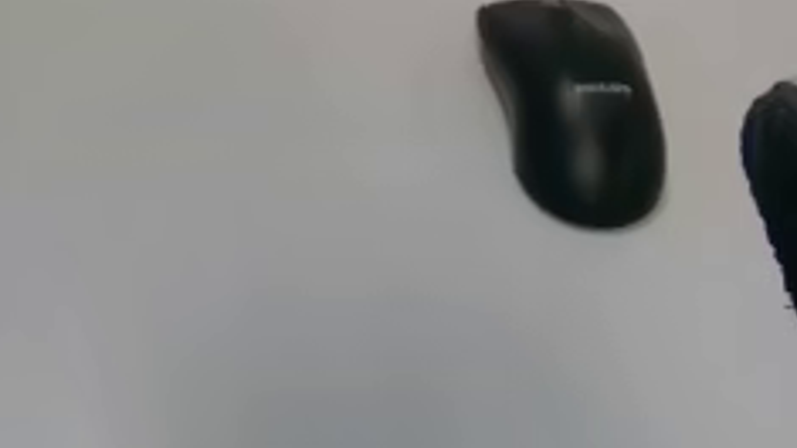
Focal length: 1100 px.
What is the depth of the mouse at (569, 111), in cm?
39.2
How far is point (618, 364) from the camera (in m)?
0.353
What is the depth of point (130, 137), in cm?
41.6
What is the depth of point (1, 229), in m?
0.382
